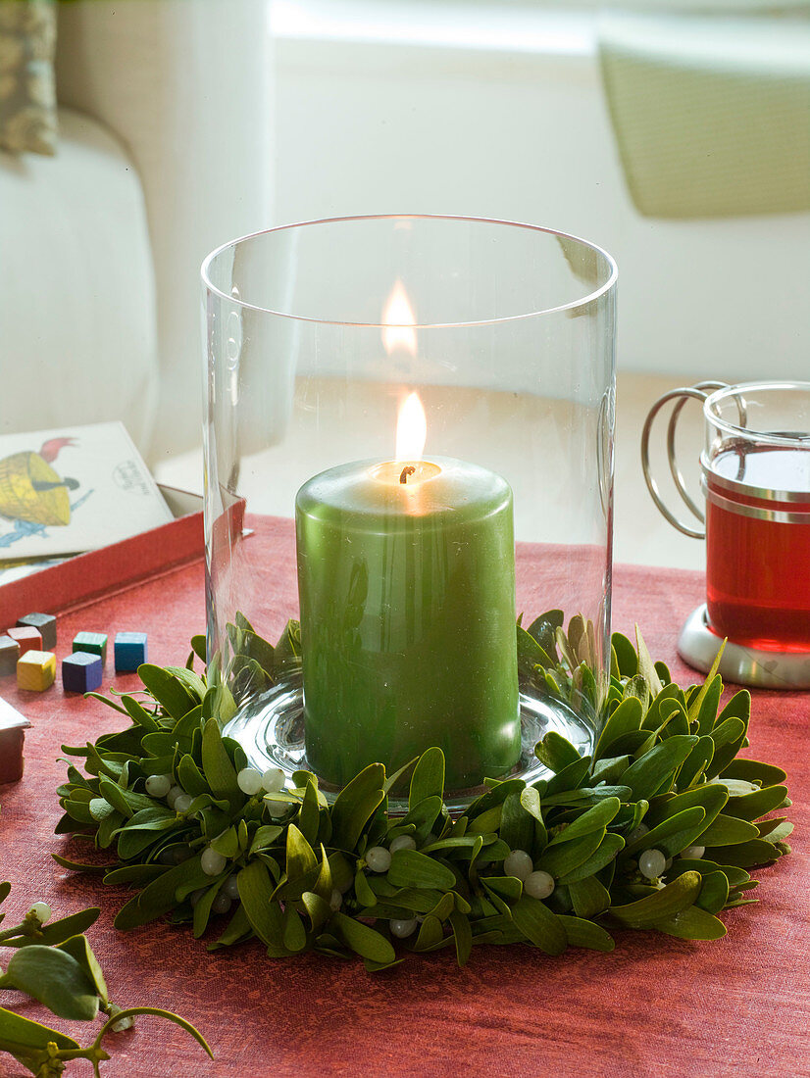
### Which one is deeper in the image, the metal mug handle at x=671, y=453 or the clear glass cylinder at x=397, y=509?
the metal mug handle

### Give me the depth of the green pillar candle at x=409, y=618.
roughly 63.4 centimeters

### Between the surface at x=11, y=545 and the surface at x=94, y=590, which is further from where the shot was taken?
the surface at x=11, y=545

